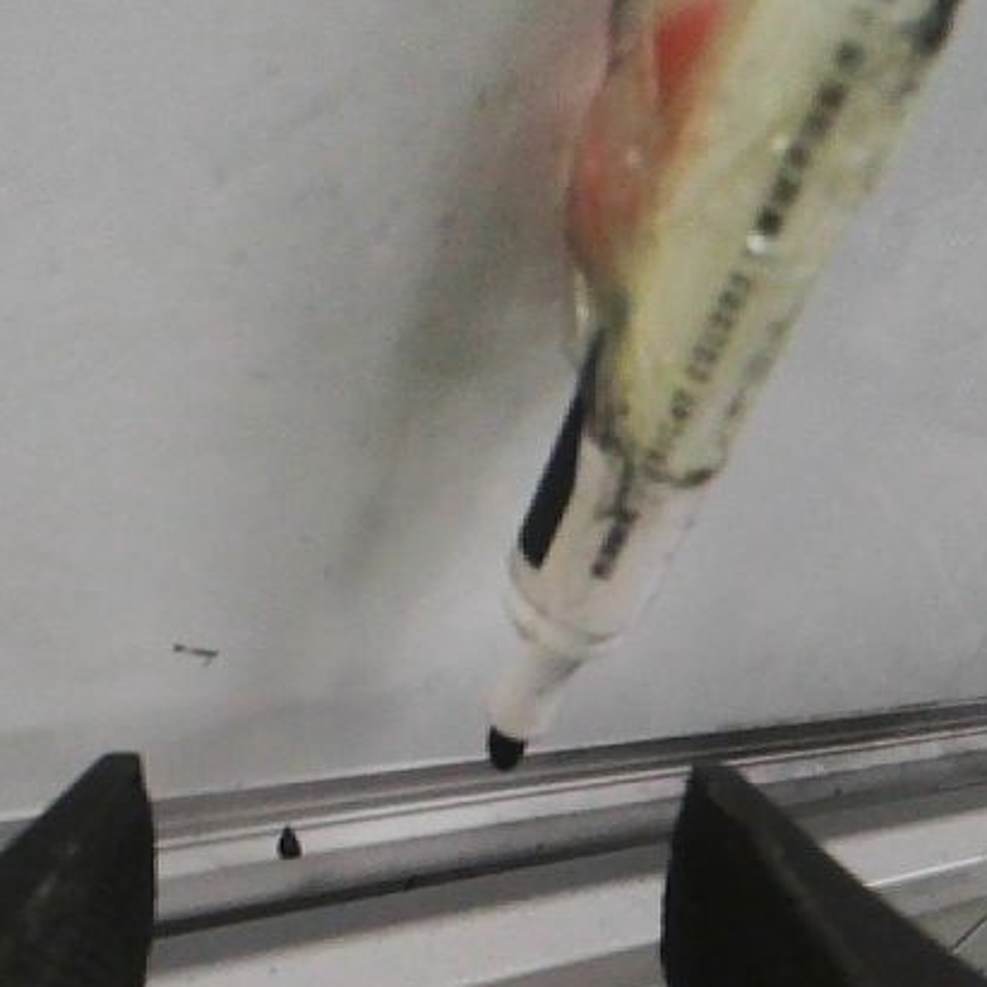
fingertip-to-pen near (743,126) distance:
3 inches
